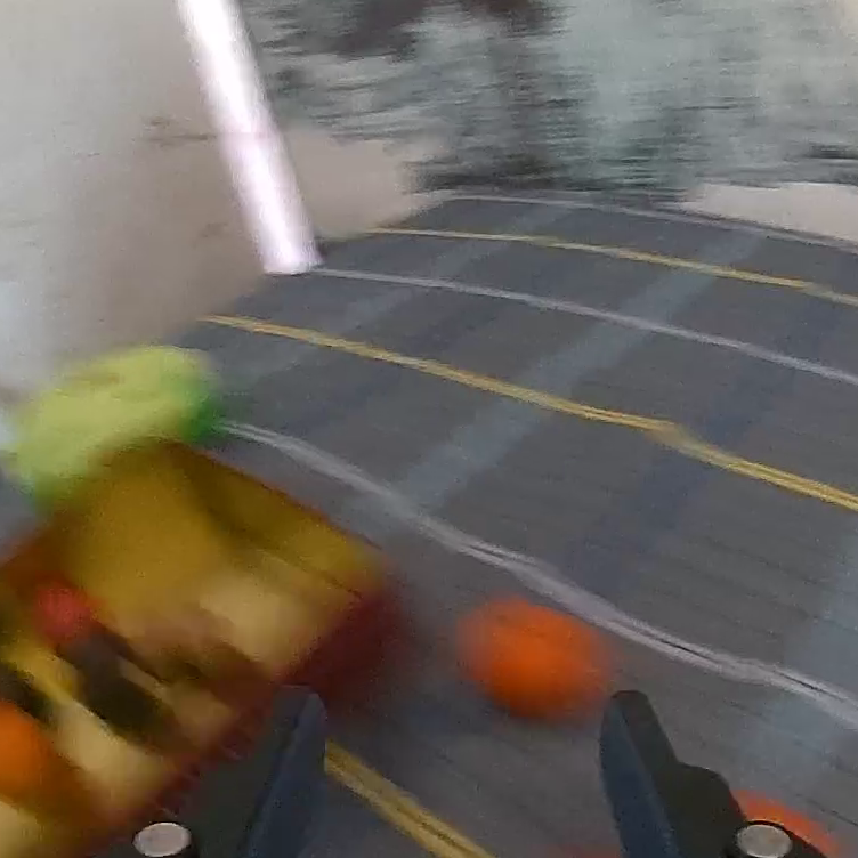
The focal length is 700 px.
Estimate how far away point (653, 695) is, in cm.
22.7
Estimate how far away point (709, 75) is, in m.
0.572
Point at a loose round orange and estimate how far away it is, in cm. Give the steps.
Position in the image: (533, 657)
Edge pixels: (510, 713), (551, 607)
Apparent size = sqrt((551 - 510)**2 + (713 - 607)**2) = 114 px
Real size ~ 3.7 cm
Distance from the camera = focal length * real size / apparent size = 700 * 3.7 / 114 = 22.7 cm
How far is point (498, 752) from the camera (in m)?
0.223
